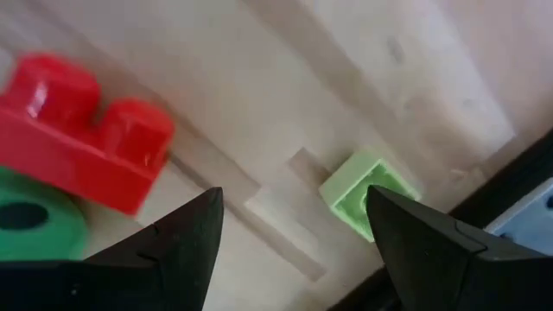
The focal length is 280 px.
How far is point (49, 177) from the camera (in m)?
0.10
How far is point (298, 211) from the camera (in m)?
0.15
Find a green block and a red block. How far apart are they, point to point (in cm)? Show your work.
Green block: at (365, 171), depth ≈ 12.3 cm
Red block: at (98, 158), depth ≈ 9.9 cm
Difference across the image ≈ 10.2 cm
Depth difference = 12.3 − 9.9 = 2.4 cm
Straight-line distance = √(difference across the image² + depth difference²) = √(10.2² + 2.4²) = 10.5 cm
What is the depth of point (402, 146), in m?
0.15
